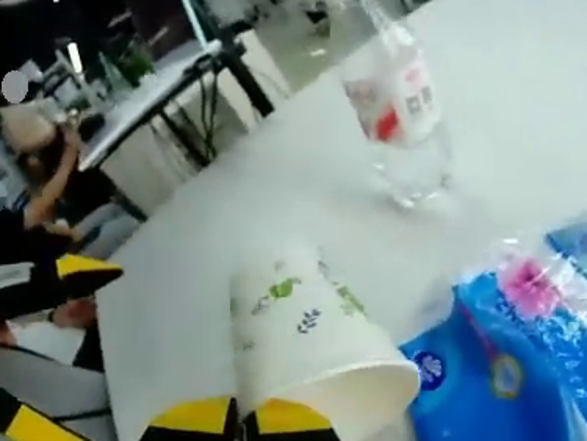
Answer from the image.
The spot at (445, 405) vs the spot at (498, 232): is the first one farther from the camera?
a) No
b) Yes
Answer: a
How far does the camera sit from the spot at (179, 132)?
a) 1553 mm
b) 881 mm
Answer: a
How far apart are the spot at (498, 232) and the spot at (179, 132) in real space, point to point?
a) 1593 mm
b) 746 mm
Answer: a
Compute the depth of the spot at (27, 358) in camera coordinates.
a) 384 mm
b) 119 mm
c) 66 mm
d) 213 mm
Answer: d
